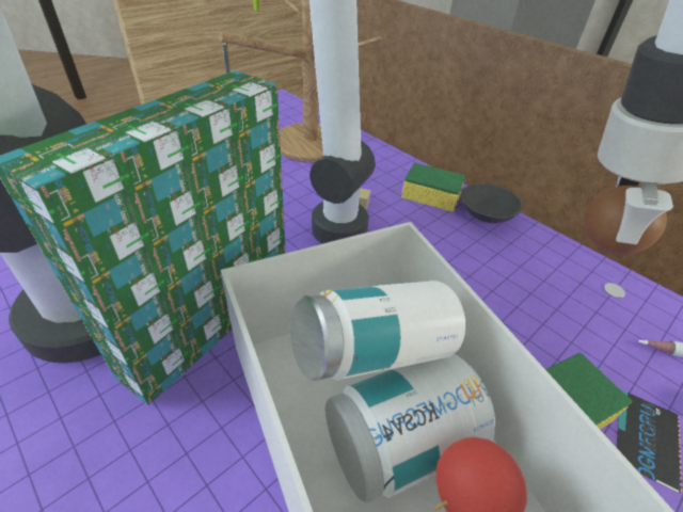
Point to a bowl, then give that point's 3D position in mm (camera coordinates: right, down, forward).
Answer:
(491, 203), at (244, -86, 683)

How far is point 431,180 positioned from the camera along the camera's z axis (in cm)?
66.1

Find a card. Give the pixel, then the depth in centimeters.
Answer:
(651, 442), 40.3 centimeters

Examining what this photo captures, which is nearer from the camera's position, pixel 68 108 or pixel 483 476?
pixel 483 476

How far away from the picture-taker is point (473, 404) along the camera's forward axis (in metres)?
0.330

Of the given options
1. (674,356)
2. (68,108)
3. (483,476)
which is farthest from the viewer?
(674,356)

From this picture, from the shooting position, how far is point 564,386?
15.71 inches

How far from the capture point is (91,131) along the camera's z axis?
0.288 metres

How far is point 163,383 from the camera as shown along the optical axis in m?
0.410

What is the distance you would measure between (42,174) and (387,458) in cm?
29.1

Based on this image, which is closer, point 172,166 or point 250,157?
point 172,166

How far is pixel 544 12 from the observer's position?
5.073 feet

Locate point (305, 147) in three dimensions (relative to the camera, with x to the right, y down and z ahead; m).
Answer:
(-0.066, -0.199, 0.769)

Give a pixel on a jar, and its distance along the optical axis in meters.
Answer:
[375, 329], 0.292 meters

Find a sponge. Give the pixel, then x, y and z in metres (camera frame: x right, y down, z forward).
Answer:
(432, 187), at (0.142, -0.107, 0.652)

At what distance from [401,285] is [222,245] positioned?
17.6 centimetres

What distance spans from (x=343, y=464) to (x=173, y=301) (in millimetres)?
204

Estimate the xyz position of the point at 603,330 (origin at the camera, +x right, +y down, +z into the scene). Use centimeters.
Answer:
(31.5, 8.9, 50.4)

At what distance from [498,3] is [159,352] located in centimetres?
158.7

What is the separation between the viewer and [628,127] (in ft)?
1.107

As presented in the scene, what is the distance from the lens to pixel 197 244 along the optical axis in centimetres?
37.0
